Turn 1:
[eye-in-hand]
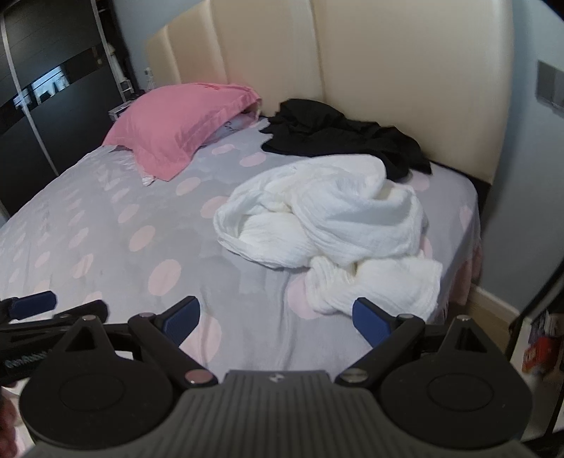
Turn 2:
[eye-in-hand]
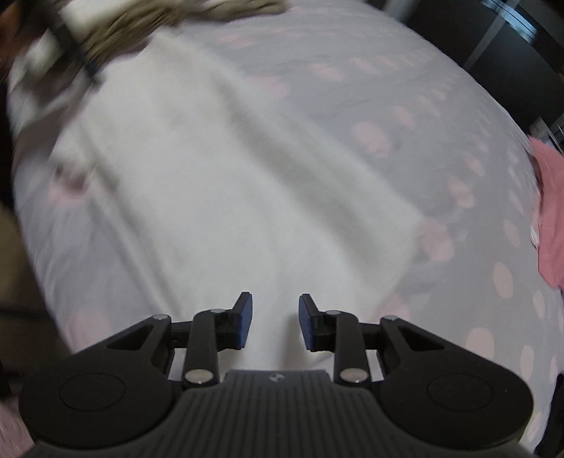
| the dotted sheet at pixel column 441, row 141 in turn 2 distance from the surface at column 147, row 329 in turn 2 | 20.8 in |
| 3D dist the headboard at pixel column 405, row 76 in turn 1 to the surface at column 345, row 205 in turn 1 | 15.1 in |
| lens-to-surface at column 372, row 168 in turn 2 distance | 12.4 in |
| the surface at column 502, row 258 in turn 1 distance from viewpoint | 21.6 in |
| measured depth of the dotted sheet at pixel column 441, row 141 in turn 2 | 15.9 in |
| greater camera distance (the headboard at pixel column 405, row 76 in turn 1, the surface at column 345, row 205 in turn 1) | the headboard at pixel column 405, row 76 in turn 1 |
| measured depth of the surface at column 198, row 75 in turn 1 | 37.9 in |
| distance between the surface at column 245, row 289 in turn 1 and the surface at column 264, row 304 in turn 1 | 1.6 in |
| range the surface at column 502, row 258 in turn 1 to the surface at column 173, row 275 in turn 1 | 32.6 in |
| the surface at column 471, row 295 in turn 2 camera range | 10.7 in |
